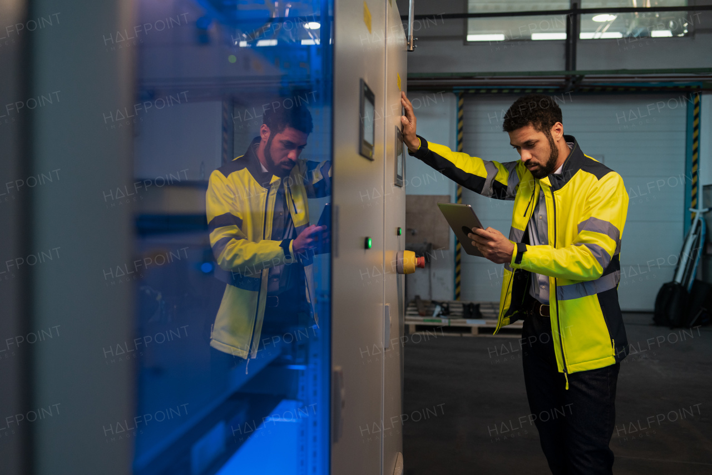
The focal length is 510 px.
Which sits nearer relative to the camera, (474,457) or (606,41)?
(474,457)

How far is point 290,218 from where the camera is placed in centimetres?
108

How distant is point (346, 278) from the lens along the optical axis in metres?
1.18

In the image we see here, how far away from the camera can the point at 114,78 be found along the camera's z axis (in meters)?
0.81

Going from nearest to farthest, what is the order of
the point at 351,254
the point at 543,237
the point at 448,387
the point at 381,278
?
the point at 351,254 < the point at 381,278 < the point at 543,237 < the point at 448,387

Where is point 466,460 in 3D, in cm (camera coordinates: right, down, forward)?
(66, 134, 307)

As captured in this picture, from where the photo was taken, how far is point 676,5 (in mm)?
7062

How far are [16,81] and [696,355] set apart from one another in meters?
6.24

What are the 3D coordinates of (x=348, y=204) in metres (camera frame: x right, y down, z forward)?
(-0.02, -0.08, 1.20)

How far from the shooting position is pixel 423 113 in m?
7.36

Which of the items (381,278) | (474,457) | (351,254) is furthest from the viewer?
(474,457)

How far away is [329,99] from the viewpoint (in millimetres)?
1057

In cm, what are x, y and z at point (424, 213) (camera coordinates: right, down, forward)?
(96, -33, 725)

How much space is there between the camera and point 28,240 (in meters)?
0.84

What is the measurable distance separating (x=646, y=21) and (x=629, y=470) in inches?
252

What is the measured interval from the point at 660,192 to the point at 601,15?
102 inches

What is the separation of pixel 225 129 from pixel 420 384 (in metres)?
3.79

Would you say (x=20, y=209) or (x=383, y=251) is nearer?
(x=20, y=209)

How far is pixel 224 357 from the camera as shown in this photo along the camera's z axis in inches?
43.0

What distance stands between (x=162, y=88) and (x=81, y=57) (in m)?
0.14

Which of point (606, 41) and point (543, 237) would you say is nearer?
point (543, 237)

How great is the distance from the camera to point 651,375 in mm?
4684

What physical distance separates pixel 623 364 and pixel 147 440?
5.21 metres
